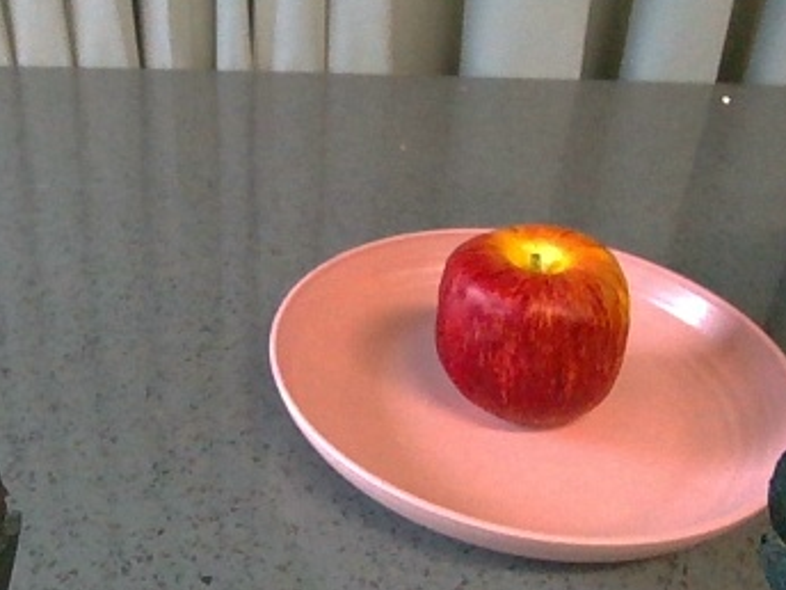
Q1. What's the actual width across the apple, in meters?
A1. 0.065 m.

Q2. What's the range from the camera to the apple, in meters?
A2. 0.301 m.

